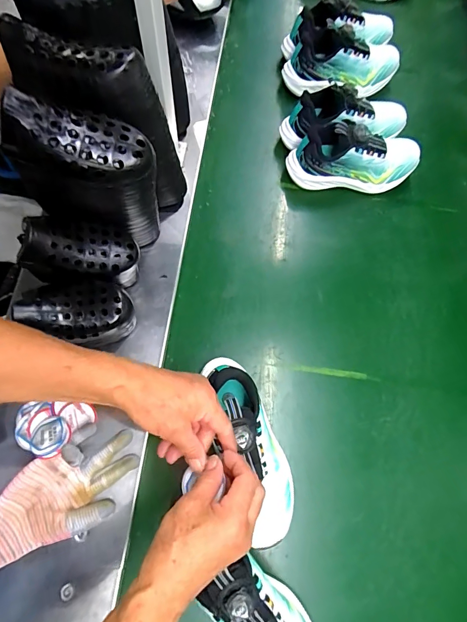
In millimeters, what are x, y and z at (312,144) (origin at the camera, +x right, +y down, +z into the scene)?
(126, -267, 589)

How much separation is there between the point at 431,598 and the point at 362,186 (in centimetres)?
62.4

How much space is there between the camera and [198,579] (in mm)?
315

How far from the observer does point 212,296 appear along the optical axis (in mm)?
591

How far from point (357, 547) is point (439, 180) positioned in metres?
0.634

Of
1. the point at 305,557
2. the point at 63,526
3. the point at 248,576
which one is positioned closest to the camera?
the point at 248,576

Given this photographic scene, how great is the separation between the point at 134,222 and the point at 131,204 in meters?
0.053

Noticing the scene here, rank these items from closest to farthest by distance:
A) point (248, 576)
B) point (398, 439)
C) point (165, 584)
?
point (165, 584), point (248, 576), point (398, 439)

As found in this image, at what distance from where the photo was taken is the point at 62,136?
34.8 cm

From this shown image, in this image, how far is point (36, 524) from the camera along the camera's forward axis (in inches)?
17.73

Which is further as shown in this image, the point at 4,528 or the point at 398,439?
the point at 398,439

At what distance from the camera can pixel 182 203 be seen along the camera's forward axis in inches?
24.24

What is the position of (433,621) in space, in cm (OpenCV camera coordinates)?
(25.5, 39.7, 47.0)

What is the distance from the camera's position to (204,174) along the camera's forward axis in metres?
0.666

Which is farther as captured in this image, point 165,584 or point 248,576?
point 248,576

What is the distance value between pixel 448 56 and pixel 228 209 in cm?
70.4

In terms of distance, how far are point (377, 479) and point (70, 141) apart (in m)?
0.562

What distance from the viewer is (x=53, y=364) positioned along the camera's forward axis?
0.323 metres

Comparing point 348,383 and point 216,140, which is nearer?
point 348,383

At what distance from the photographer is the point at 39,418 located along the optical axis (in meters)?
0.490

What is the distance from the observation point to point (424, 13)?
34.09 inches

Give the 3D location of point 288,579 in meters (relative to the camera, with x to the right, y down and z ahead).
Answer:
(0.072, 0.349, 0.477)

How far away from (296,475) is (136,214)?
0.419 metres
